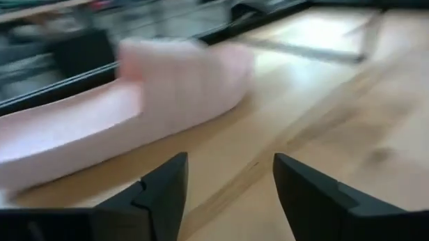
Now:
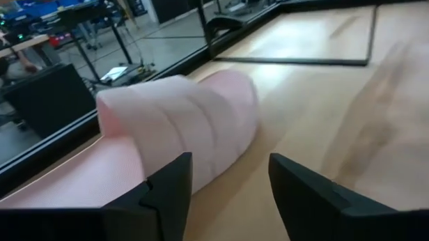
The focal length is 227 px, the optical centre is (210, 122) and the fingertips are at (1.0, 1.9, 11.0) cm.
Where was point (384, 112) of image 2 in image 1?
[355, 100]
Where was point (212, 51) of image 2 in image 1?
[233, 31]
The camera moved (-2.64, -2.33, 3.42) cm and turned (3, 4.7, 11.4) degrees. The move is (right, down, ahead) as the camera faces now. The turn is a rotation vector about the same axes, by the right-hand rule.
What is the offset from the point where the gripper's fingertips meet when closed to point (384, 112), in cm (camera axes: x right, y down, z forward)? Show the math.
Same point in image 1: (355, 100)
Lens distortion: small
Without the rotation = (355, 100) rotated by (-3, -4.7, -11.4) degrees = (324, 88)
Disparity in x = 324 - 384 = -60 px
Pixels from centre = 324 - 210 = 114 px
Depth = (focal length * move right - pixels from centre * move ahead) / disparity = (227 * (-2.64) - 114 * 3.42) / (-60) = (-599.28 - 389.88) / (-60) = -989.16 / (-60) = 16.5 cm
Right of the camera ~ 12.8 cm
Down from the camera ~ -0.7 cm
From the fingertips = (right, down, depth) - fingertips = (12.8, -0.7, 16.5) - (1.0, 1.9, 11.0) = (11.8, -2.6, 5.5) cm
Would the fingertips close on that exact spot? no
